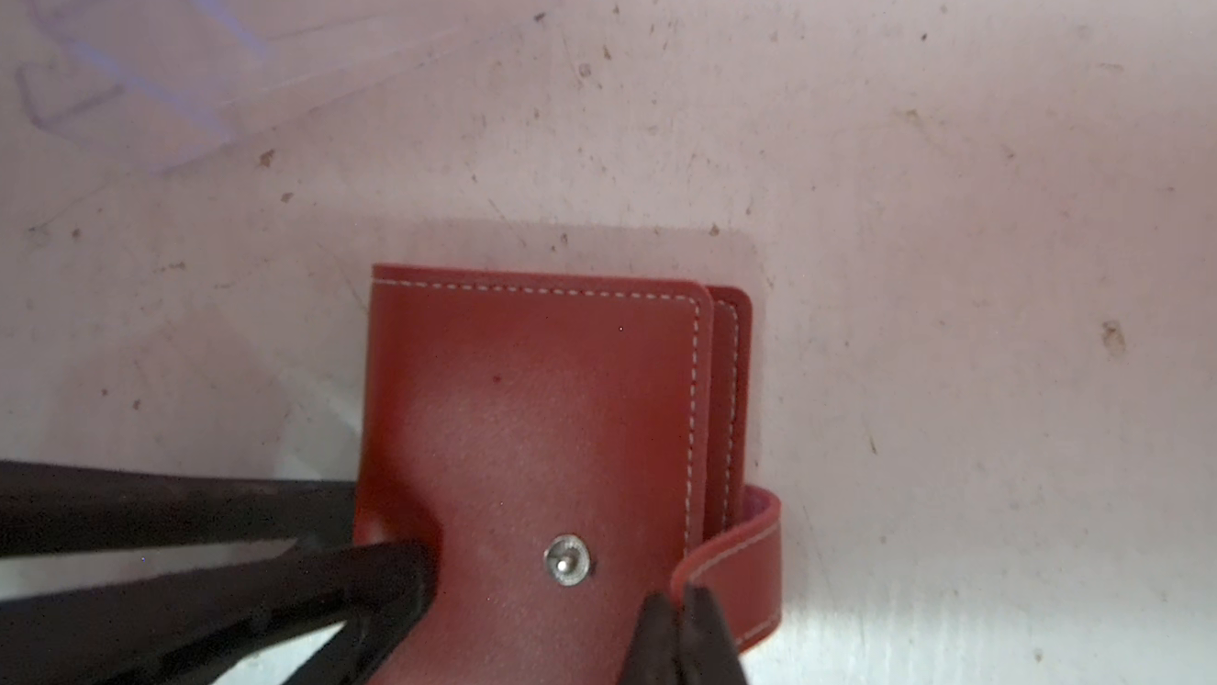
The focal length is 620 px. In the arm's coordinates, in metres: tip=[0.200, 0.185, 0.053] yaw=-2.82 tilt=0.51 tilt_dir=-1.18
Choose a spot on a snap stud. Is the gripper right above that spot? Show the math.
Snap stud: at (566, 560)
Going straight down, the gripper lands at: (668, 560)
Gap right in the picture ≈ -0.019 m
Gap up in the picture ≈ -0.001 m
Picture right, in the arm's axes = (cos(yaw), sin(yaw)) = (cos(-2.82), sin(-2.82)) = (-0.949, -0.316)
Picture up, in the arm's axes = (-sin(yaw), cos(yaw)) = (0.316, -0.949)
Move = gap right · picture right + gap up · picture up = -0.019 · (-0.949, -0.316) + (-0.001) · (0.316, -0.949) = (0.018, 0.007) m
Goal = tip + move = (0.200, 0.185) + (0.018, 0.007) = (0.218, 0.192) m
Distance to move = √(0.018² + 0.007²) = 0.019 m
Lined up (within 0.02 m)? 0.019 < 0.02, so yes
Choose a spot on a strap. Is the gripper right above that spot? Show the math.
Strap: at (741, 546)
Going straight down, the gripper lands at: (668, 560)
Gap right in the picture ≈ 0.014 m
Gap up in the picture ≈ 0.004 m
Picture right, in the arm's axes = (cos(yaw), sin(yaw)) = (cos(-2.82), sin(-2.82)) = (-0.949, -0.316)
Picture up, in the arm's axes = (-sin(yaw), cos(yaw)) = (0.316, -0.949)
Move = gap right · picture right + gap up · picture up = 0.014 · (-0.949, -0.316) + 0.004 · (0.316, -0.949) = (-0.012, -0.008) m
Goal = tip + move = (0.200, 0.185) + (-0.012, -0.008) = (0.188, 0.177) m
Distance to move = √((-0.012)² + (-0.008)²) = 0.014 m
Lined up (within 0.02 m)? 0.014 < 0.02, so yes
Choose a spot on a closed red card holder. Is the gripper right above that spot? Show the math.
Closed red card holder: at (530, 409)
Going straight down, the gripper lands at: (668, 560)
Gap right in the picture ≈ -0.027 m
Gap up in the picture ≈ 0.026 m
Picture right, in the arm's axes = (cos(yaw), sin(yaw)) = (cos(-2.82), sin(-2.82)) = (-0.949, -0.316)
Picture up, in the arm's axes = (-sin(yaw), cos(yaw)) = (0.316, -0.949)
Move = gap right · picture right + gap up · picture up = -0.027 · (-0.949, -0.316) + 0.026 · (0.316, -0.949) = (0.034, -0.016) m
Goal = tip + move = (0.200, 0.185) + (0.034, -0.016) = (0.234, 0.169) m
Distance to move = √(0.034² + (-0.016)²) = 0.038 m
Lined up (within 0.02 m)? 0.038 ≥ 0.02, so no
